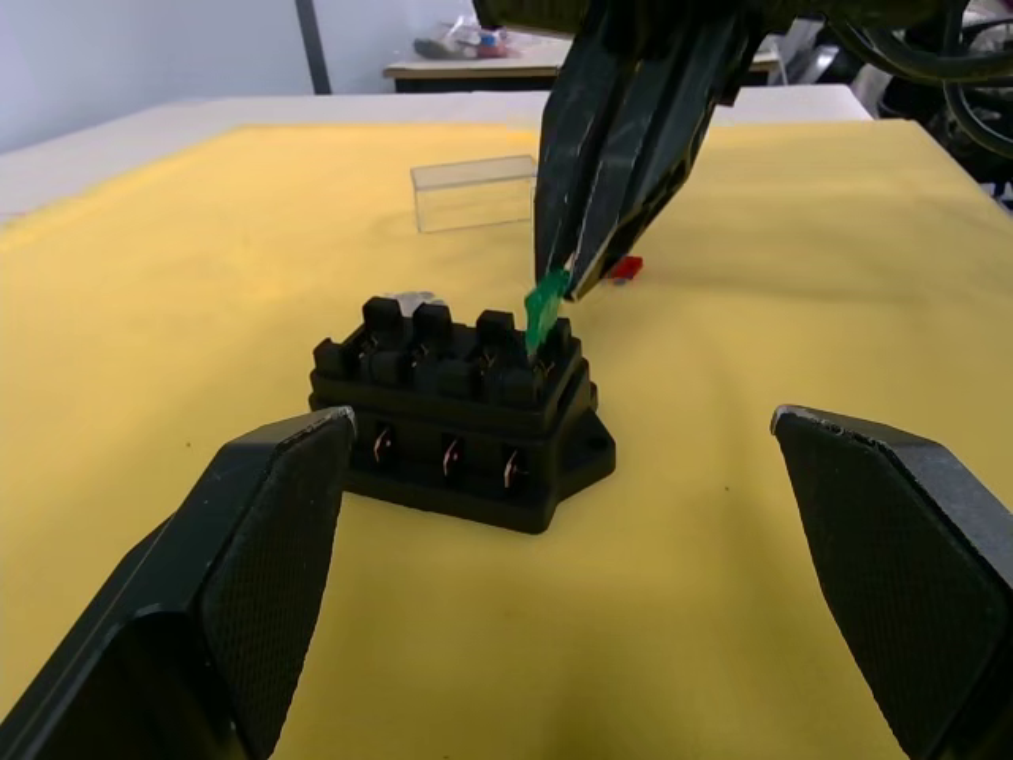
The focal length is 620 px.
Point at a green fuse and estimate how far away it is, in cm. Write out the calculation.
Pixel: (543, 301)
Edges: (527, 351), (552, 271)
Span in pixels = √((552 − 527)² + (351 − 271)²) = 84 px
Actual span ≈ 1.8 cm
Depth = focal length × actual span / span in pixels = 620 × 1.8 / 84 = 13.3 cm
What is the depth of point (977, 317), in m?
0.198
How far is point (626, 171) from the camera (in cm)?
12.6
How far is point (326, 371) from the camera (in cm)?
14.9
